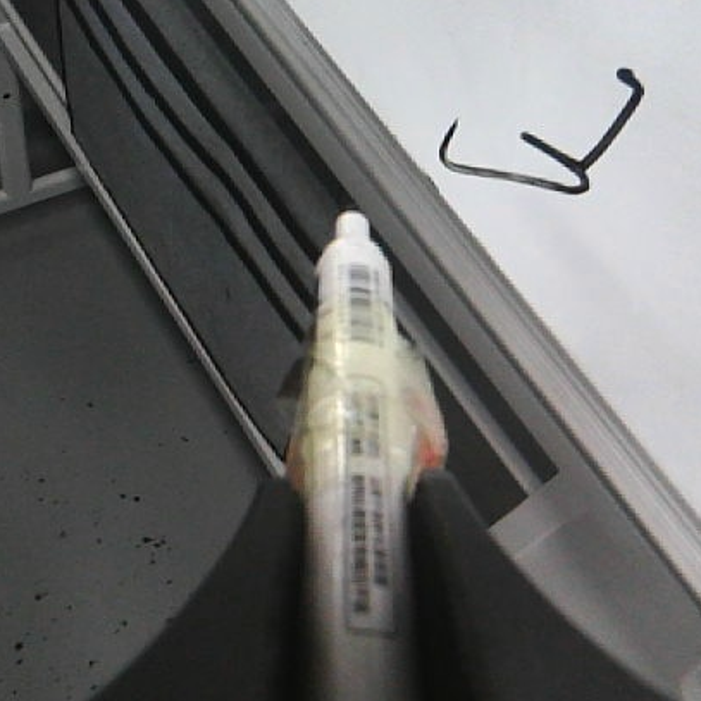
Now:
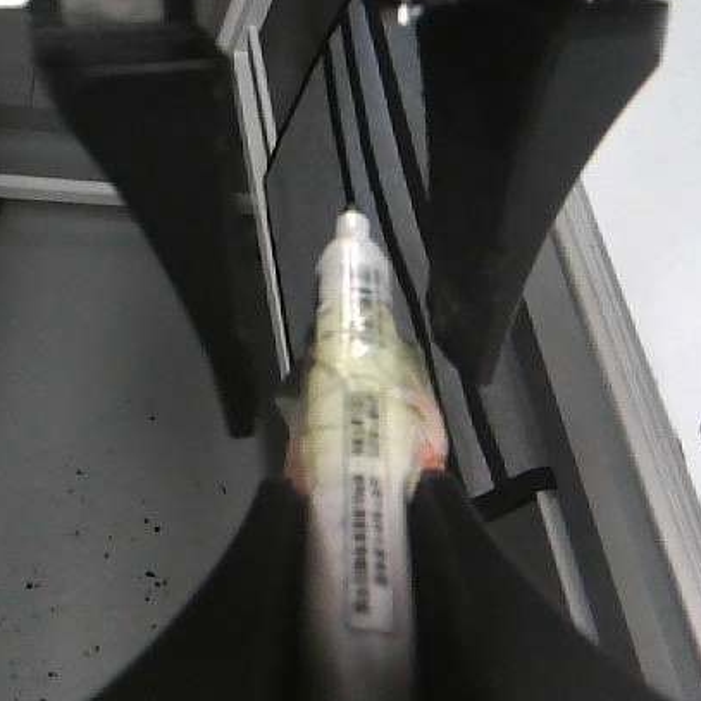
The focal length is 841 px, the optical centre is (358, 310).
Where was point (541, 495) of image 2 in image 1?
hidden
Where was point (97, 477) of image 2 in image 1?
[60, 479]
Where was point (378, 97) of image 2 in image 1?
[114, 2]
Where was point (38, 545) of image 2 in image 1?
[31, 559]
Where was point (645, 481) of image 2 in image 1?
[413, 223]
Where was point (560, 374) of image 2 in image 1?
[339, 173]
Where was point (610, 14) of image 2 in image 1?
moved
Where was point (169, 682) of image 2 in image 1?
on the gripper
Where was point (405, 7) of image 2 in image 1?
moved
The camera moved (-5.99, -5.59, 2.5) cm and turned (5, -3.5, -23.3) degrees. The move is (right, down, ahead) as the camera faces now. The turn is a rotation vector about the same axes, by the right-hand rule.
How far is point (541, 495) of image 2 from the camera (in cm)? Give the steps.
In image 1: hidden, so can't triangulate
Estimated depth ≈ 43.7 cm
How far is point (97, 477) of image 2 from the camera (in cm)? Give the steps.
In image 1: (60, 479)
Lens distortion: small
With the camera's turn undone = (60, 479) rotated by (-5, 3.5, 23.3) degrees = (55, 428)
Disparity in y = 428 − 477 = -49 px
Pixels from centre = 428 − 310 = 118 px
Depth = (focal length × move down − pixels from centre × move ahead) / disparity = (841 × (-5.59) − 118 × 2.5) / (-49) = (-4701.19 − 295) / (-49) = -4996.19 / (-49) = 102.0 cm
